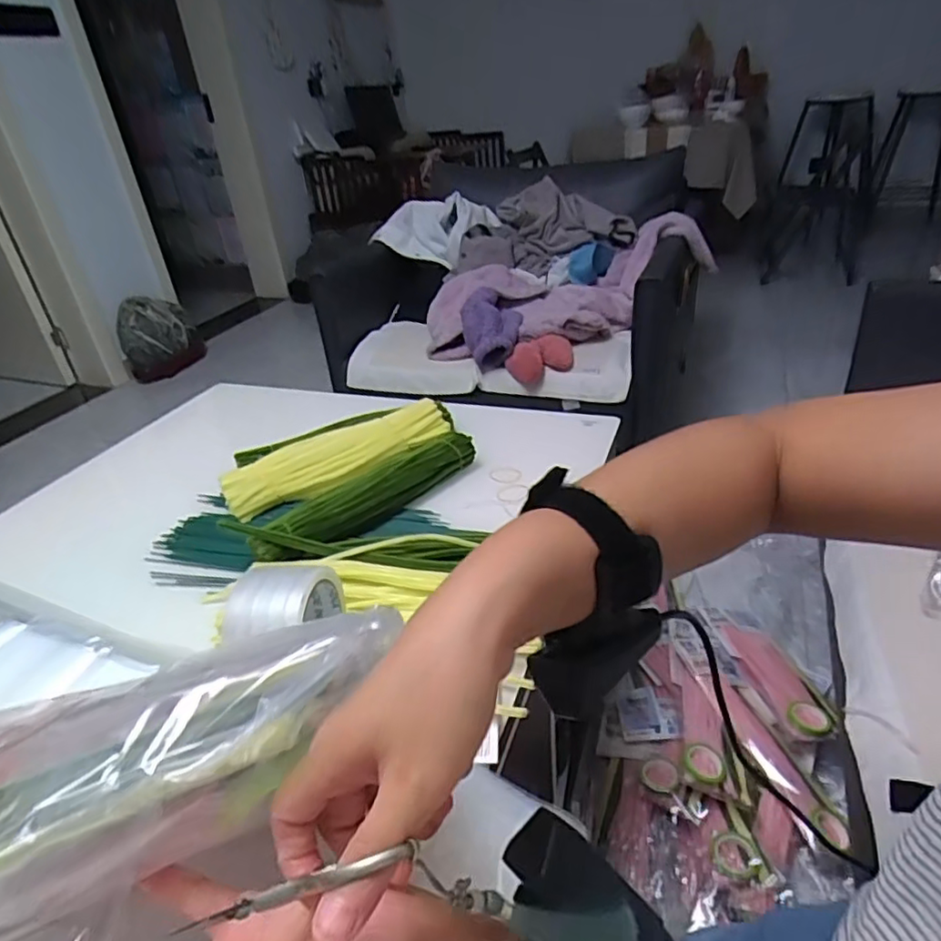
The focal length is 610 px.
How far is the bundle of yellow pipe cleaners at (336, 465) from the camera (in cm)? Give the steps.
Edge pixels: (226, 506), (437, 403)
Physical size ≈ 31.1 cm
Size in the image = √((437 − 226)² + (506 − 403)²) = 235 px
Depth = focal length × physical size ÷ size in the image = 610 × 31.1 ÷ 235 = 80.7 cm
